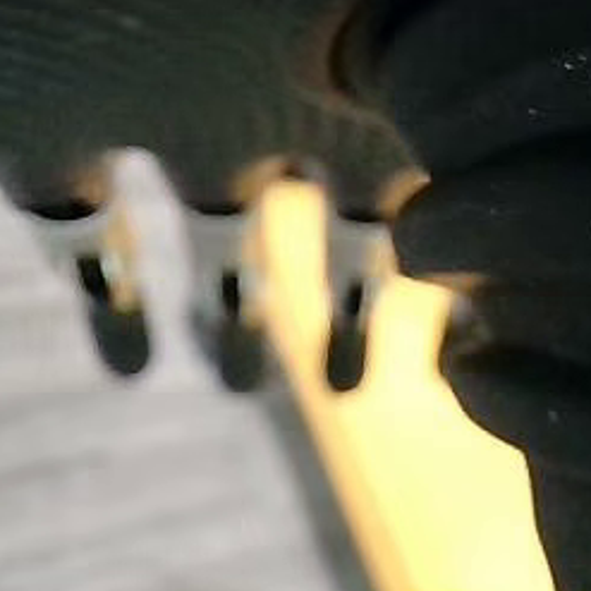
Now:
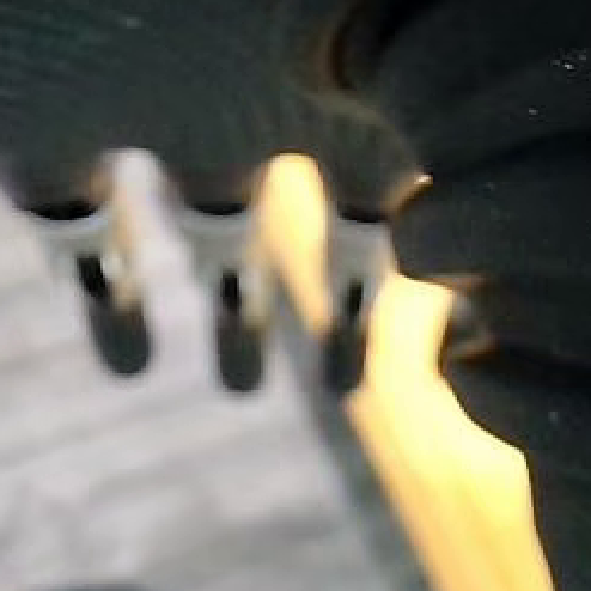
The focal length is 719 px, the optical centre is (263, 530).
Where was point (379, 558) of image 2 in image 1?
out of view
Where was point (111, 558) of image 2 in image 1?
out of view
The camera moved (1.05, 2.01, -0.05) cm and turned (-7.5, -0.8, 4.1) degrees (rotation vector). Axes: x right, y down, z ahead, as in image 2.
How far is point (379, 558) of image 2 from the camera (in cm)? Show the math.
Same point in image 1: out of view, so can't triangulate
Depth by eye ≈ 56.3 cm
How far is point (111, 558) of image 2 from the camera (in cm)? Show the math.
Same point in image 1: out of view, so can't triangulate
Depth by eye ≈ 51.1 cm
